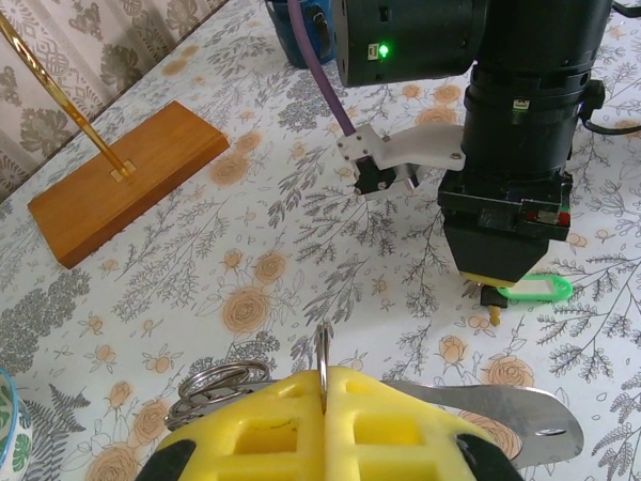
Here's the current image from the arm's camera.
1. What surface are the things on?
A table covered with a floral-patterned cloth
2. What's the distance from my viewpoint to the point at (354, 308)?
About 31.8 centimetres.
3. Need the closer of the worktop at (294, 227) and the point at (10, 175) to the camera.
The worktop at (294, 227), I think.
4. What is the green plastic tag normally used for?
It is normally used for labelling keys.
5. Which lies at the greater depth: the point at (621, 376) or the point at (248, 311)?
The point at (248, 311) sits farther back.
6. Can you tell me whether the point at (104, 227) or the point at (428, 359) is closer to the camera?
Should be the point at (428, 359).
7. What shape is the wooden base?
Rectangular block
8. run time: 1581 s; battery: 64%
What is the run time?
1581 s
